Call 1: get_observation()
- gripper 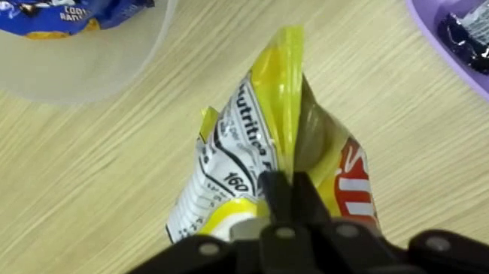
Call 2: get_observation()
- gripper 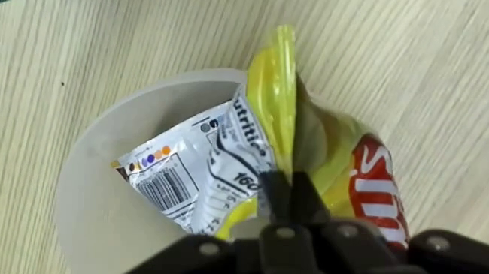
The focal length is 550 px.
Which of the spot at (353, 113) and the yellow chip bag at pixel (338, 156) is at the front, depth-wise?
The yellow chip bag at pixel (338, 156)
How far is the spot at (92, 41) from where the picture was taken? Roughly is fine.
14 inches
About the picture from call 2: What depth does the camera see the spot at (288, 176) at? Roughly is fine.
6 inches
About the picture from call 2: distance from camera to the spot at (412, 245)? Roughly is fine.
5 inches
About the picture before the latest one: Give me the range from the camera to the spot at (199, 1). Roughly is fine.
16 inches
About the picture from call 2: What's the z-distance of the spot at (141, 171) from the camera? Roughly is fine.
14 inches
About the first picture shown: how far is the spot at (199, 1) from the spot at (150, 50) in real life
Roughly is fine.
3 inches
